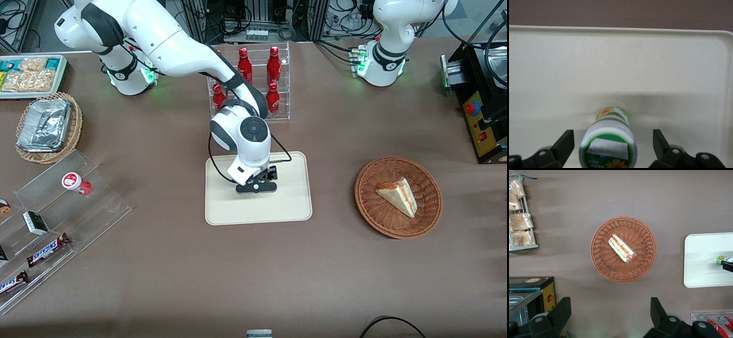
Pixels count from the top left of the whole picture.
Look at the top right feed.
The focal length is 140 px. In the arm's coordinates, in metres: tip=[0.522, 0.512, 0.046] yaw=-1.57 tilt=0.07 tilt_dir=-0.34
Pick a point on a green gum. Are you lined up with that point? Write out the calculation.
Green gum: at (609, 145)
Going straight down, the gripper lands at: (613, 130)
Offset right in the picture ≈ -0.003 m
Offset up in the picture ≈ 0.001 m
Picture right, in the arm's axes = (cos(yaw), sin(yaw)) = (cos(-1.57), sin(-1.57)) = (0.001, -1.000)
Picture up, in the arm's axes = (-sin(yaw), cos(yaw)) = (1.000, 0.001)
Move = offset right × picture right + offset up × picture up = -0.003 × (0.001, -1.000) + 0.001 × (1.000, 0.001) = (0.001, 0.003) m
New position = tip + move = (0.522, 0.512) + (0.001, 0.003) = (0.523, 0.515) m
Length of the move = √(0.001² + 0.003²) = 0.003 m
Lined up (within 0.02 m)? 0.003 < 0.02, so yes
